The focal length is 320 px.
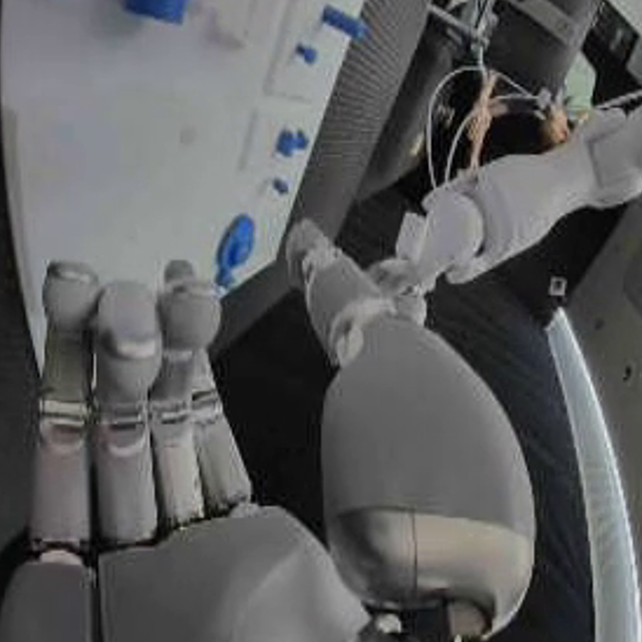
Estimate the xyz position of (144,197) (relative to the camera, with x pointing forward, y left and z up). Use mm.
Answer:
(198, 127, 74)

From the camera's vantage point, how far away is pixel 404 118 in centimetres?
132.9

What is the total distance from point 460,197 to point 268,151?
242 mm

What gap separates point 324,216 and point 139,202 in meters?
0.505

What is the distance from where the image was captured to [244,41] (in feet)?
0.676

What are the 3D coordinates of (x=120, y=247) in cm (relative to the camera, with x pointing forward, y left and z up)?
(19.9, 14.8, 4.6)

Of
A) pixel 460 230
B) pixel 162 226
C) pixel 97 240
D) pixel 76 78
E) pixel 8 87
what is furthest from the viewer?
pixel 460 230

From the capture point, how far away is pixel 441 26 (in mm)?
1052

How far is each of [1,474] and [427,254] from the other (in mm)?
512

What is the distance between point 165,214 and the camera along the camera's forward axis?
9.06 inches

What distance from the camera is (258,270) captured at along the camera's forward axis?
49.2 cm

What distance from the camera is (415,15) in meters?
0.513

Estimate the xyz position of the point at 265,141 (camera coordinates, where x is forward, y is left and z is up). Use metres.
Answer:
(0.313, 0.055, 0.155)

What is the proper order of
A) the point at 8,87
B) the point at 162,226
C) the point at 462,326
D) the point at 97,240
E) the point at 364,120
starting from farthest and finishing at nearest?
the point at 462,326 → the point at 364,120 → the point at 162,226 → the point at 97,240 → the point at 8,87

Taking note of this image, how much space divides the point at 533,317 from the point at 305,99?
3.357 meters

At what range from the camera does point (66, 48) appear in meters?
0.097

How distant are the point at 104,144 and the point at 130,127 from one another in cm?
2.0

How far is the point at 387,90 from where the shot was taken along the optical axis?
611 millimetres

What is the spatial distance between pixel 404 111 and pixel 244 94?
130.7 cm

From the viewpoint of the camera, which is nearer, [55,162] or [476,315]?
[55,162]

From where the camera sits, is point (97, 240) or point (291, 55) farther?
point (291, 55)

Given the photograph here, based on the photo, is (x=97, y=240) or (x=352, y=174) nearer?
(x=97, y=240)

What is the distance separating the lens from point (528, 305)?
2.957 meters
